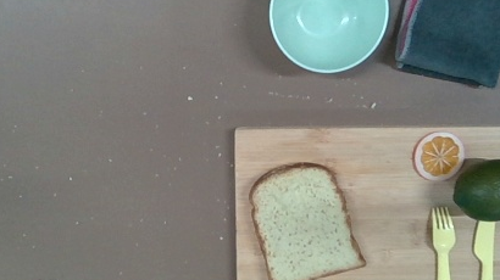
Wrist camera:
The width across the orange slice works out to 6 cm.
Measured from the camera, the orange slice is 53 cm away.
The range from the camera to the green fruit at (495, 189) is 49 cm.
